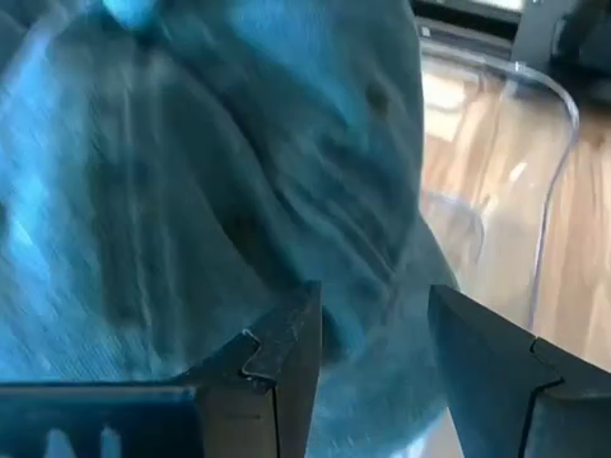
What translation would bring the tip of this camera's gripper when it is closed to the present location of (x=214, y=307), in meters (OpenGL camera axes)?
(-0.046, -0.002, -0.009)

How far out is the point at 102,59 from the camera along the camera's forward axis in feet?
0.358

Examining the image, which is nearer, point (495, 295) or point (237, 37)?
point (237, 37)

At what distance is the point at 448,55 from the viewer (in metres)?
0.364

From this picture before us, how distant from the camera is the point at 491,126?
325 millimetres

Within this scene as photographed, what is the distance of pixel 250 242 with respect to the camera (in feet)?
0.396

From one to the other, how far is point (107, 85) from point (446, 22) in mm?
371

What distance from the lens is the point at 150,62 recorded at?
0.368 ft

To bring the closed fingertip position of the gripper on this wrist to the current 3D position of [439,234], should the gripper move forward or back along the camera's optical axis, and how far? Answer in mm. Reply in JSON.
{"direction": "forward", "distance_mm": 171}

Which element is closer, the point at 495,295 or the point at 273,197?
the point at 273,197

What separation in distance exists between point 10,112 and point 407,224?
11.4 centimetres

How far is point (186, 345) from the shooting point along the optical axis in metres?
0.114

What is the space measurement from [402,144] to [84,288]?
98 millimetres

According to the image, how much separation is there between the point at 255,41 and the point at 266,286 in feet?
0.229

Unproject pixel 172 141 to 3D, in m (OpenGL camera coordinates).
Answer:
(-0.034, 0.023, -0.112)

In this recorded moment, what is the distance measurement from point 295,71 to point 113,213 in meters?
0.062

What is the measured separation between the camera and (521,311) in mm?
247

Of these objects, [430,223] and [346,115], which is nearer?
[346,115]

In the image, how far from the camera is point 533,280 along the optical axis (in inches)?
10.10

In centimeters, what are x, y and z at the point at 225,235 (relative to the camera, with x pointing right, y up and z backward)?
(-2.2, -0.2, -11.8)

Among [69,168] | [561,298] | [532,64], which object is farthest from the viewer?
[532,64]

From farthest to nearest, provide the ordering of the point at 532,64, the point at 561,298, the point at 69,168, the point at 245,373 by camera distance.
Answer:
the point at 532,64, the point at 561,298, the point at 69,168, the point at 245,373

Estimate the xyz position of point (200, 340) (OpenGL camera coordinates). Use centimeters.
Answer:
(-2.8, -3.0, -11.5)

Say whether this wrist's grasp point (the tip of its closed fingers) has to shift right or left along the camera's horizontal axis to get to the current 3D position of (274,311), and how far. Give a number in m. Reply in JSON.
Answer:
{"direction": "left", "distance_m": 0.028}

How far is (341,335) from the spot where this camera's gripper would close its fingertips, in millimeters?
30

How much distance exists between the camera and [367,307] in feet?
0.435

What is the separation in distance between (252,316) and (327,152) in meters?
0.052
